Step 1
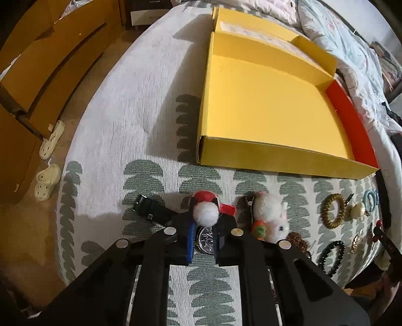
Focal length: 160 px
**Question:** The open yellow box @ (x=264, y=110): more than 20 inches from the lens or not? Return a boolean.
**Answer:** False

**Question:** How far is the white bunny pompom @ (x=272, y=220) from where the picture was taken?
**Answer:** Its depth is about 5.4 inches.

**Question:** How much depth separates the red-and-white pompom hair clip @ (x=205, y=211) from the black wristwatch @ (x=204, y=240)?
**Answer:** 2.7 inches.

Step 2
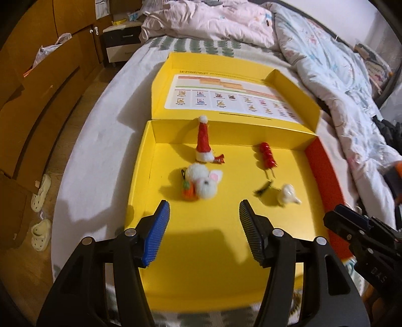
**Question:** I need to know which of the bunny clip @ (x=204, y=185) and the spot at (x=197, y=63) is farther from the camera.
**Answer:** Looks like the spot at (x=197, y=63).

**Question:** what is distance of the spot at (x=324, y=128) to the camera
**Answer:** I'd say 13.7 inches.

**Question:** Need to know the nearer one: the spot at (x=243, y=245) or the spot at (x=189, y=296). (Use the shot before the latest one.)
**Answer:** The spot at (x=243, y=245), I think.

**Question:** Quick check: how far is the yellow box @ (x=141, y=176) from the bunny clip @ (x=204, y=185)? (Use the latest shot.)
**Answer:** Approximately 3.2 inches.

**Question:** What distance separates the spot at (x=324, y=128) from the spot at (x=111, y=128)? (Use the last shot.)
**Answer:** Looks like 21.7 inches.

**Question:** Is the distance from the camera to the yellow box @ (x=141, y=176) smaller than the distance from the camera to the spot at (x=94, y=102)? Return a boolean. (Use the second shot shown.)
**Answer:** True

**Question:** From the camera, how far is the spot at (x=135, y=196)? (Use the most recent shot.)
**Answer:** It's 6.6 inches away.

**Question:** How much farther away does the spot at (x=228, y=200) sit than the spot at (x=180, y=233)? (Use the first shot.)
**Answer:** Depth difference is 3.6 inches.

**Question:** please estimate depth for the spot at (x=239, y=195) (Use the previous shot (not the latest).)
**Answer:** Depth: 6.7 inches.

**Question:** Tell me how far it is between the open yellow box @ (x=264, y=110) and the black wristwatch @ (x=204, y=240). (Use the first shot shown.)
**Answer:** ~7.6 inches

